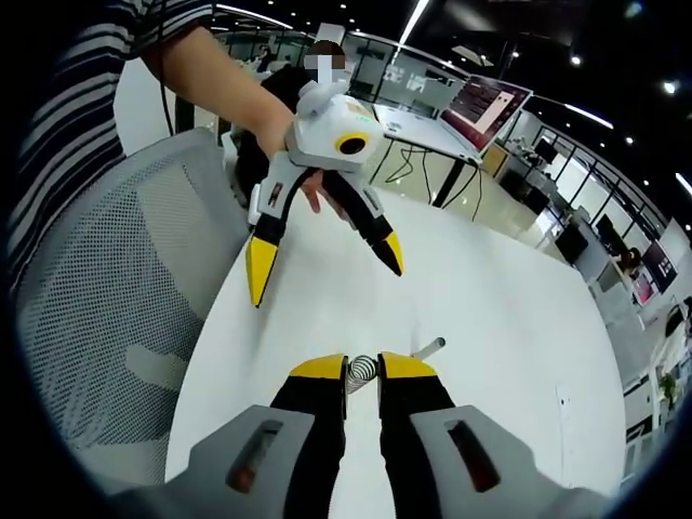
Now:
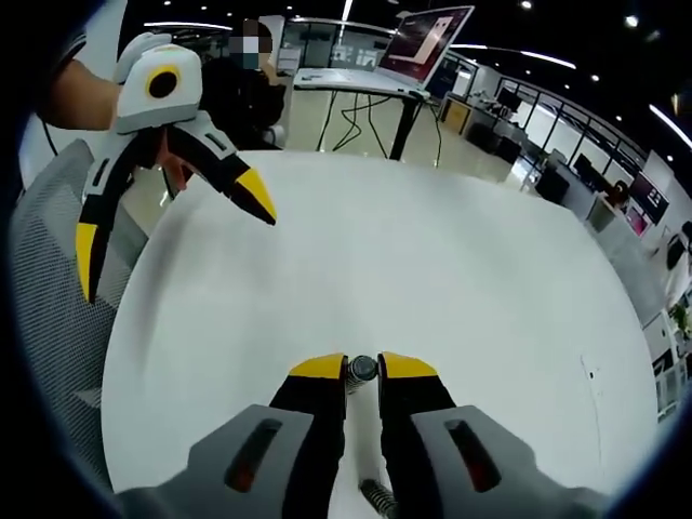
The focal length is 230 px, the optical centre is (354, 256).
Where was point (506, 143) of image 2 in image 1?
[535, 193]
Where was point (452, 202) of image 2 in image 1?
[482, 255]
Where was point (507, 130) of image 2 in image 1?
[539, 180]
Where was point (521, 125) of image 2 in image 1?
[553, 177]
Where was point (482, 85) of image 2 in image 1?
[522, 132]
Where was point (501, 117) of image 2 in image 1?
[535, 166]
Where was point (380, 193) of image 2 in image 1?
[433, 239]
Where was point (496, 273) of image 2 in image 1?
[505, 313]
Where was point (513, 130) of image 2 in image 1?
[544, 181]
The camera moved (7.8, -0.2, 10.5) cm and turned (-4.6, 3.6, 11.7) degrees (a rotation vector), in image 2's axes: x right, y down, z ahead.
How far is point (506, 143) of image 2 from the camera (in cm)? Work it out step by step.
In image 1: (535, 193)
Lens distortion: too large to triangulate
Depth ≈ 354.2 cm
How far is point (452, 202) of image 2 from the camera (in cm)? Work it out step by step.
In image 1: (482, 255)
Lens distortion: too large to triangulate
Depth ≈ 36.7 cm
